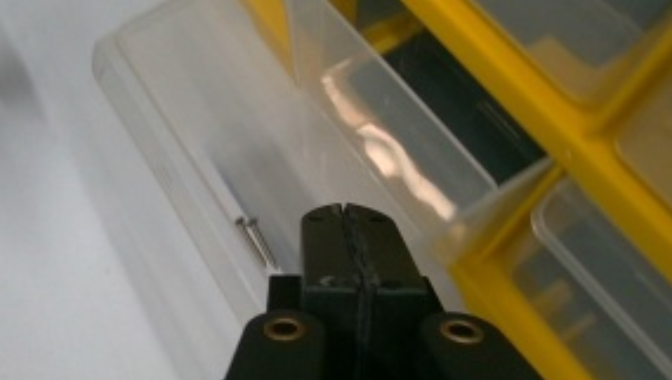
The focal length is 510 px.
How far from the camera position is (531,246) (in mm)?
186

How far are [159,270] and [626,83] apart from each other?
0.20m

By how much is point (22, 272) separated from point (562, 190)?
0.779ft

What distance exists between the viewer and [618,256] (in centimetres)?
13.9

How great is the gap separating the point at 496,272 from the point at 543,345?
3.3cm

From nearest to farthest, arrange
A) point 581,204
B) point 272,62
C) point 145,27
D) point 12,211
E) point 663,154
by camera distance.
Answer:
1. point 663,154
2. point 581,204
3. point 145,27
4. point 12,211
5. point 272,62

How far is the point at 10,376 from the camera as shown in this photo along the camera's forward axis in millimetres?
217

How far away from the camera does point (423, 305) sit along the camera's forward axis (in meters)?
0.08

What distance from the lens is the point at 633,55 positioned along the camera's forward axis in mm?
118

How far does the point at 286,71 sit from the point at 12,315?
18.7 centimetres

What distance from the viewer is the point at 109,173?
0.856 ft

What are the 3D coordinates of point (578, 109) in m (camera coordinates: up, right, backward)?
(0.020, 0.061, -0.136)

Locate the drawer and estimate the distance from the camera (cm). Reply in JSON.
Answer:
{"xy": [206, 147], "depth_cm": 26.9}

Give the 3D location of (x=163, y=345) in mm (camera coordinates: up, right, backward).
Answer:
(-71, -78, -224)

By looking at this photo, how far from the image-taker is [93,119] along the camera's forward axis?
27.5 centimetres

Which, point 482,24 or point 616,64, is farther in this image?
point 482,24

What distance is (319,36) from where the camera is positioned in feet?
0.65

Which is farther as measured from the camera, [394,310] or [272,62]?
[272,62]

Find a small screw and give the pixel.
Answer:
(255, 241)
